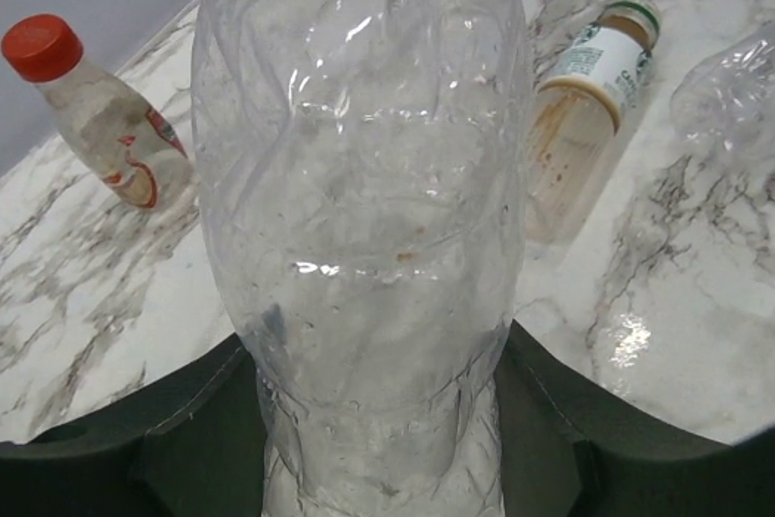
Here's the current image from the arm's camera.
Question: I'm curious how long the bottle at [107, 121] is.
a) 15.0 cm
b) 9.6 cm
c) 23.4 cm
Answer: a

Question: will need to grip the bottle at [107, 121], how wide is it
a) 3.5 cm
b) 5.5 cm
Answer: b

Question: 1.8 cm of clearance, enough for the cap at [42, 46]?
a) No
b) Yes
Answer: a

